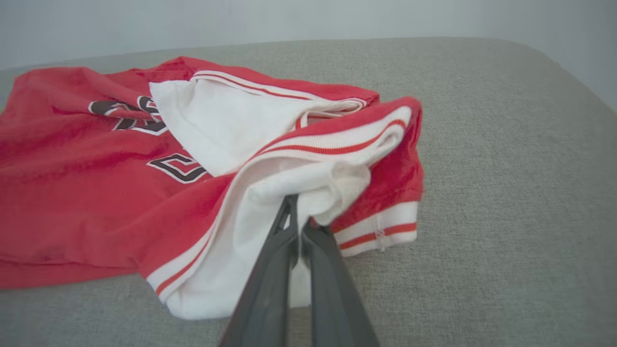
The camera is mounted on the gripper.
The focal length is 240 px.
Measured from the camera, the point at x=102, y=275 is 14.1 centimetres away.
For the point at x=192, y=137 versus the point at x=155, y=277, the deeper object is the point at x=192, y=137.
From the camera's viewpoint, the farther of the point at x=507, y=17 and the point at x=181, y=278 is the point at x=507, y=17.
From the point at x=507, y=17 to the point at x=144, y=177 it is 65.6 centimetres.
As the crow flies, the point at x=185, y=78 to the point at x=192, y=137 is 10.4 centimetres.
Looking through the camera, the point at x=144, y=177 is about 16.1 centimetres away.
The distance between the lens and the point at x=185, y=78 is 22.5 centimetres.
